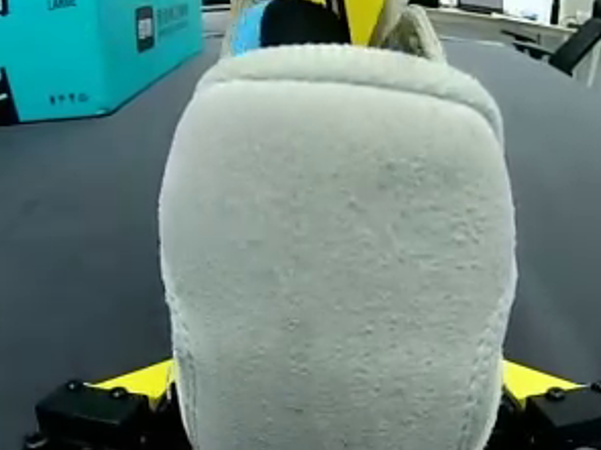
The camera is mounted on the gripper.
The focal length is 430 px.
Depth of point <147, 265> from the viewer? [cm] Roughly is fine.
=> It's roughly 21 cm from the lens.
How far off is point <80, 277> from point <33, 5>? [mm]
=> Just about 341 mm.
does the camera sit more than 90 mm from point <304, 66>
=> no
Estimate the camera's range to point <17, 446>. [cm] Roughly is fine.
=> It's 11 cm away.
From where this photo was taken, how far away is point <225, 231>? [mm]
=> That's 58 mm.
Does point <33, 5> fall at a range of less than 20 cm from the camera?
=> no
